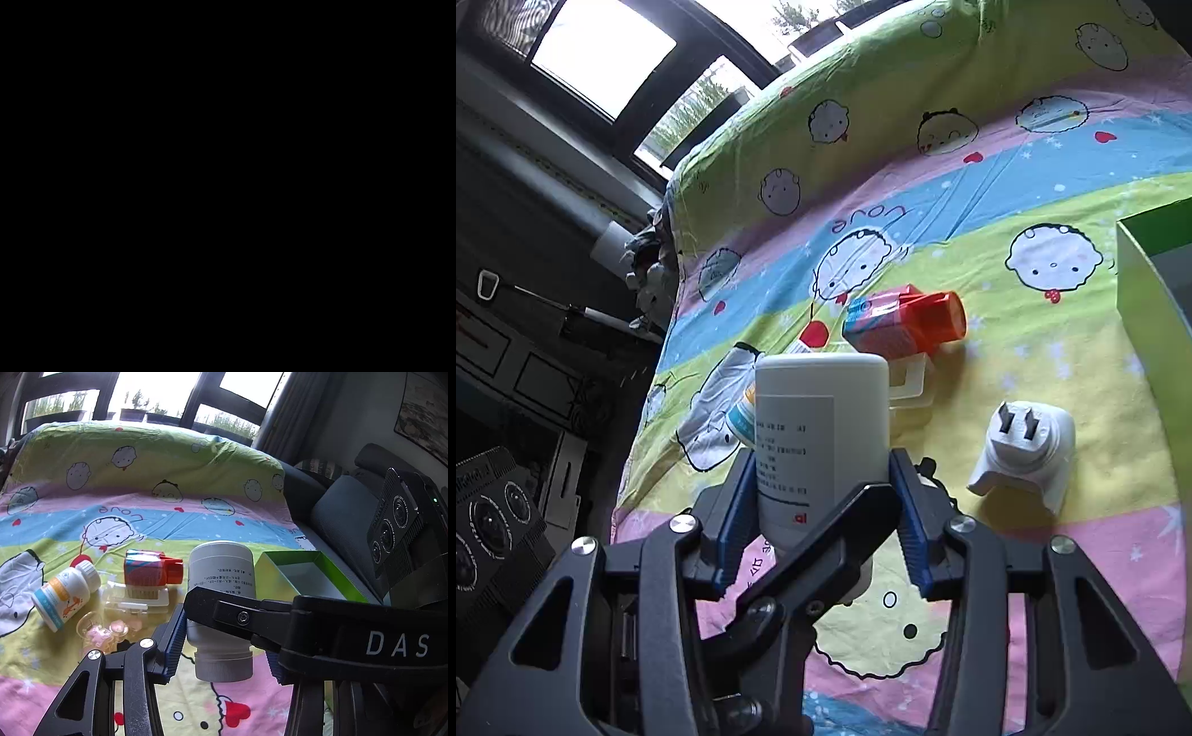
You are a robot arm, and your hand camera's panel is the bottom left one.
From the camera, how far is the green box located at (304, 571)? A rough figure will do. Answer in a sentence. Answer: The camera is separated from the green box located at (304, 571) by 41 cm.
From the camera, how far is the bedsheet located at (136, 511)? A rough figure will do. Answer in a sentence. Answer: The camera is separated from the bedsheet located at (136, 511) by 38 cm.
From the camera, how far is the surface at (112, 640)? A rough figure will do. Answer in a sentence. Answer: The camera is separated from the surface at (112, 640) by 15 cm.
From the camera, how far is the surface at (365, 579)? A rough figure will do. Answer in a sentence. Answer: The camera is separated from the surface at (365, 579) by 60 cm.
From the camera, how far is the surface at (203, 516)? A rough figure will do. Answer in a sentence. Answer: The camera is separated from the surface at (203, 516) by 46 cm.
